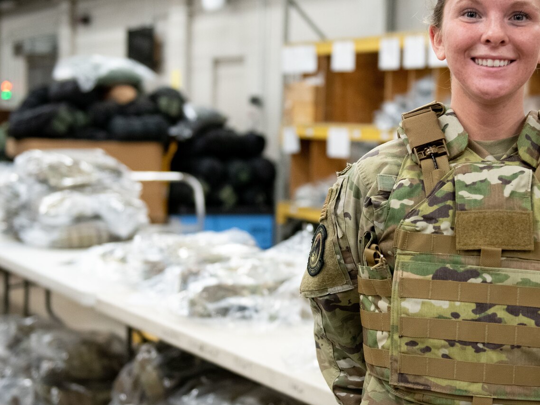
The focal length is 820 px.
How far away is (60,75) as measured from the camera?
7.15 m

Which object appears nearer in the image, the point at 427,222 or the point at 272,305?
the point at 427,222

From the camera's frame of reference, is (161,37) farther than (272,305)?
Yes

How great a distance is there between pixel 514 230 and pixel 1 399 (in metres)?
3.31

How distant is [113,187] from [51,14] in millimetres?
11879

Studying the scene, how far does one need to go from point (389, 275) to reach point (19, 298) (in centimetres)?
591

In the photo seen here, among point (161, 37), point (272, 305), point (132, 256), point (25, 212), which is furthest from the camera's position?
point (161, 37)

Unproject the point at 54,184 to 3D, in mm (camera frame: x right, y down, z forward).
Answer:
(-1004, -82, 3982)

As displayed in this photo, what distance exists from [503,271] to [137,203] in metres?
2.98

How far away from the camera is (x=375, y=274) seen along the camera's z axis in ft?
4.01

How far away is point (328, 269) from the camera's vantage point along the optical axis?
1.31 metres

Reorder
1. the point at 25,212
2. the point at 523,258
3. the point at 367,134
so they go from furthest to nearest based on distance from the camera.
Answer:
1. the point at 367,134
2. the point at 25,212
3. the point at 523,258

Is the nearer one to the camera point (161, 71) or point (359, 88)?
point (359, 88)

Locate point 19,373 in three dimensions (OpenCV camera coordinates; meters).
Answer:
(-1.15, 0.79, 3.90)

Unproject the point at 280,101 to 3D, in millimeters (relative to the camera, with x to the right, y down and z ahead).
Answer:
(114, -1063, 8686)

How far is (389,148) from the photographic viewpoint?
4.24 feet

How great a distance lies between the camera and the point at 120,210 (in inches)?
152

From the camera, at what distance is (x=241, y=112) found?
9770 mm

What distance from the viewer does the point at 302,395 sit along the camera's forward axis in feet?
6.29

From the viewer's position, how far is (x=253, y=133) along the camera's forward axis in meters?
7.73

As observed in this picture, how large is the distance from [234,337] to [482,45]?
1.38 metres

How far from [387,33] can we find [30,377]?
320cm

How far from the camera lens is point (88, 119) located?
22.3ft
